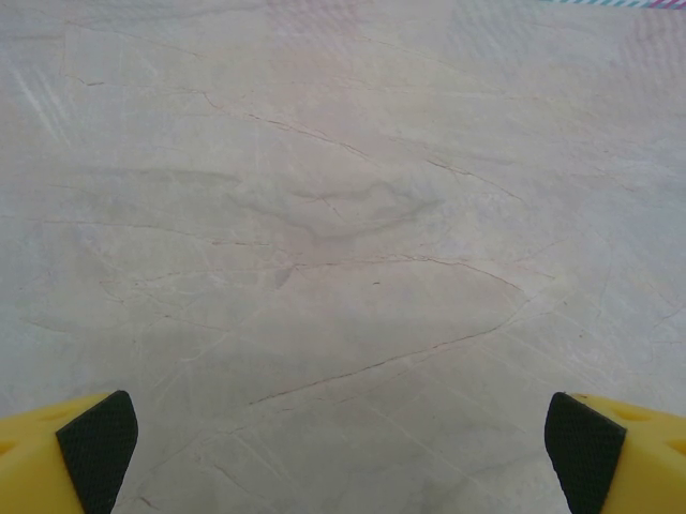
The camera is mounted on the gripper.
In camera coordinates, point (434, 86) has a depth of 27 cm.
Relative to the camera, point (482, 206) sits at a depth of 21 cm.
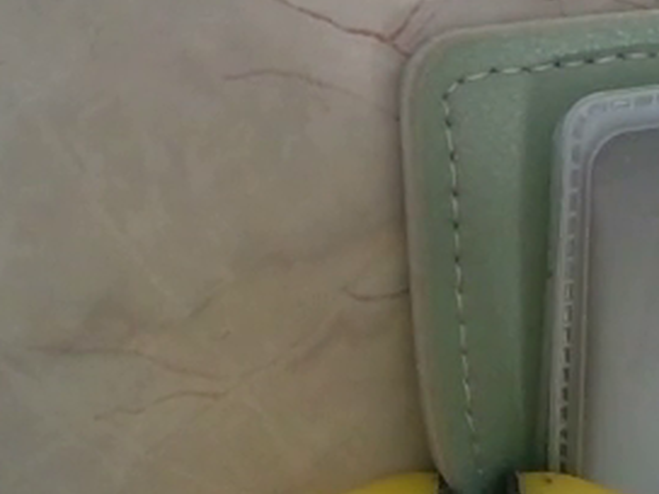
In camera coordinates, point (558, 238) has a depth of 8 cm.
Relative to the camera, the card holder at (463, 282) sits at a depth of 8 cm.
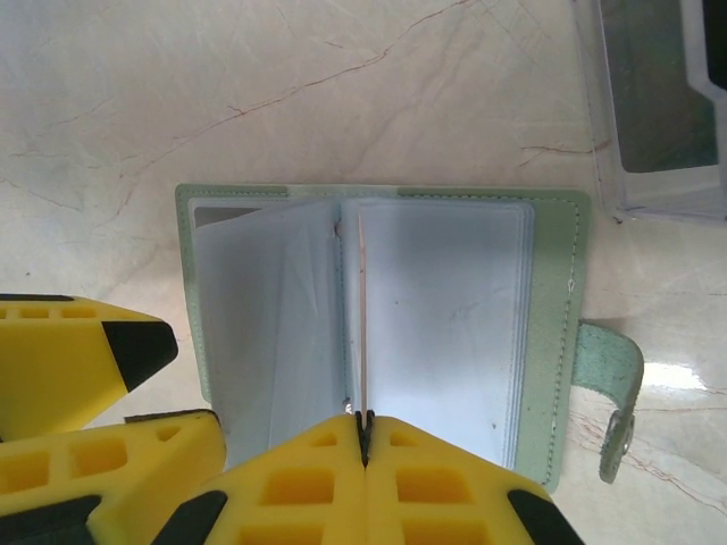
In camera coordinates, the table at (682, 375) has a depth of 13 cm.
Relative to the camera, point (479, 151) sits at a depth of 14 cm.
